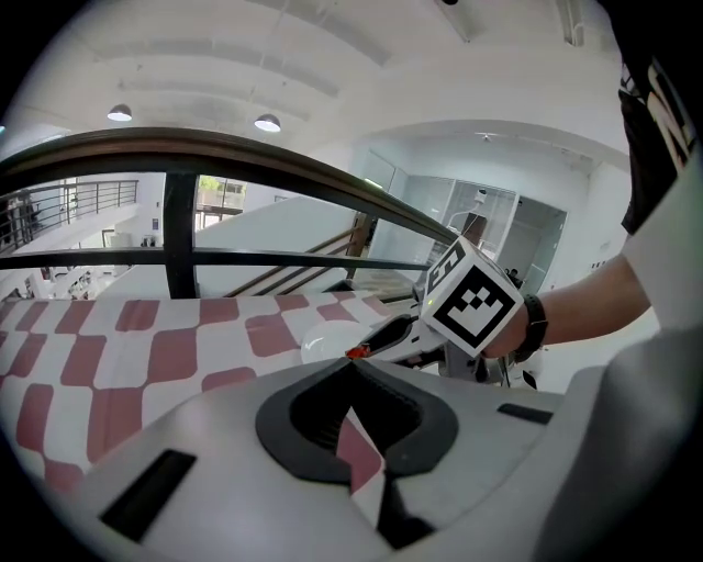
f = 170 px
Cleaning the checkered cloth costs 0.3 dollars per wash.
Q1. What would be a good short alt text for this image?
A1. Fisheye view of a gripper over a checkered cloth next to a railing in a bright indoor space.

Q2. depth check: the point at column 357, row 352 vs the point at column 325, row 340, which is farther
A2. point at column 325, row 340

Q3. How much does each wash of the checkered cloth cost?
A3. Each wash costs 0.3 dollars.

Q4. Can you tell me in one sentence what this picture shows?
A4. A wide-angle view over a gripper shows a checkered cloth beside a dark railing, with a person's arm near a white cube bearing a black-and-white marker in a bright, white-walled building.

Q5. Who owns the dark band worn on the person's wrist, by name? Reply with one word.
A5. Unknown

